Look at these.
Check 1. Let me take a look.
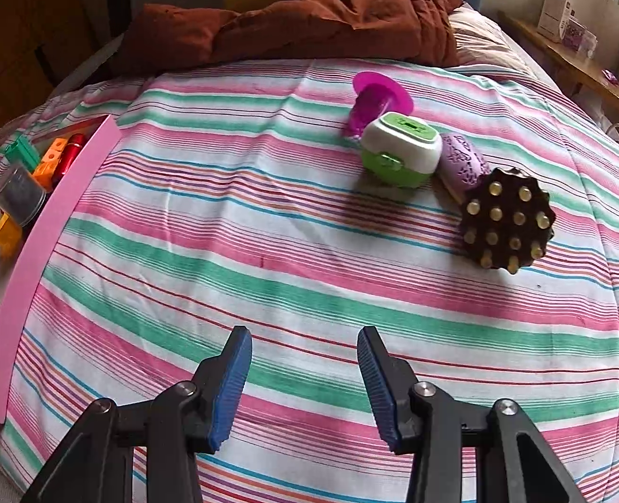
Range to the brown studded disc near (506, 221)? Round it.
5 in

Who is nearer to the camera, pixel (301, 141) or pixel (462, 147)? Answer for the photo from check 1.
pixel (462, 147)

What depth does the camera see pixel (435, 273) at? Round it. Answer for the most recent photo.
6 in

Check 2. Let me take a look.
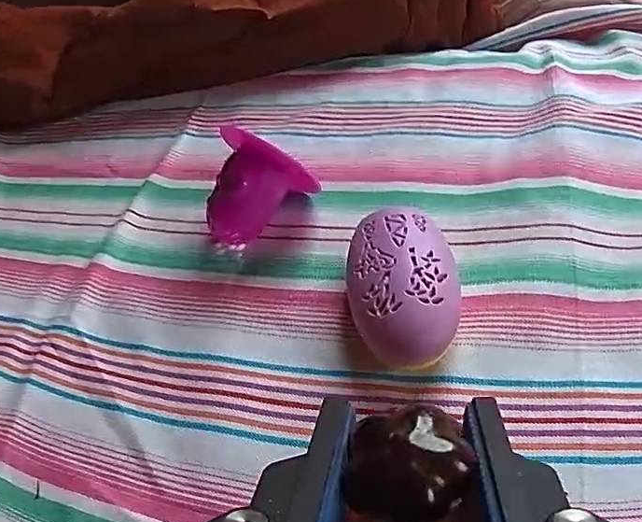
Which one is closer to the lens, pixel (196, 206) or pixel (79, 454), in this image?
pixel (79, 454)

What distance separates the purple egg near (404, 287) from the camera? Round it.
8 in

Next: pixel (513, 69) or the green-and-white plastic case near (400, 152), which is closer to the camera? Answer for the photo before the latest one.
the green-and-white plastic case near (400, 152)

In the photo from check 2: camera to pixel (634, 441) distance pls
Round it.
7 in

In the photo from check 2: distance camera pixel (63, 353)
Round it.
10 in

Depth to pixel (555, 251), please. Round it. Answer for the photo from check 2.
9 in

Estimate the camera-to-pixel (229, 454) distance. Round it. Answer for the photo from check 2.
8 in

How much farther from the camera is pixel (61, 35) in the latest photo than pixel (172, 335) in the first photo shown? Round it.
10 in

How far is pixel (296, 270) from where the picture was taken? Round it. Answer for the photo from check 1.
6 in

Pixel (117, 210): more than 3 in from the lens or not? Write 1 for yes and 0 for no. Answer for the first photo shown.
1

